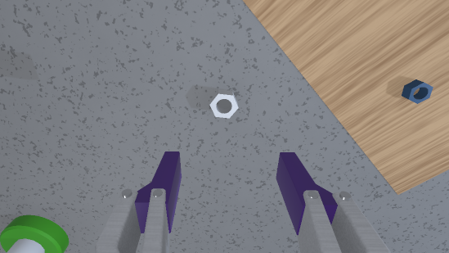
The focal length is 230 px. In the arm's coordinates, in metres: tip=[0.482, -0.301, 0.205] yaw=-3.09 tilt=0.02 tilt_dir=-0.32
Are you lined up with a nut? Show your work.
Nut: at (223, 110)
Where the gripper would land: (224, 103)
Gap right in the picture ≈ -0.001 m
Gap up in the picture ≈ -0.006 m
Picture right, in the arm's axes = (cos(yaw), sin(yaw)) = (cos(-3.09), sin(-3.09)) = (-0.999, -0.052)
Picture up, in the arm's axes = (-sin(yaw), cos(yaw)) = (0.052, -0.999)
Move = gap right * picture right + gap up * picture up = -0.001 * (-0.999, -0.052) + (-0.006) * (0.052, -0.999) = (0.001, 0.006) m
New position = tip + move = (0.482, -0.301) + (0.001, 0.006) = (0.483, -0.295) m
Distance to move = sqrt(0.001^2 + 0.006^2) = 0.006 m
Lined up (within 0.02 m)? 0.006 < 0.02, so yes
